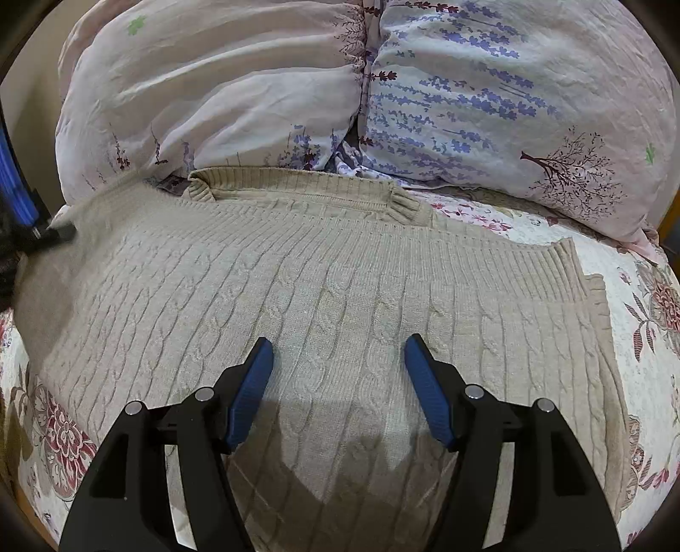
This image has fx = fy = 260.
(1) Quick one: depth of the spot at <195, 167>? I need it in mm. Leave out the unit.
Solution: 203
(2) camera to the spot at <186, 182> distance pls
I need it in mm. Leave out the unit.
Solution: 233
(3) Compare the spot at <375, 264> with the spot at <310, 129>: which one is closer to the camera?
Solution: spot at <375, 264>
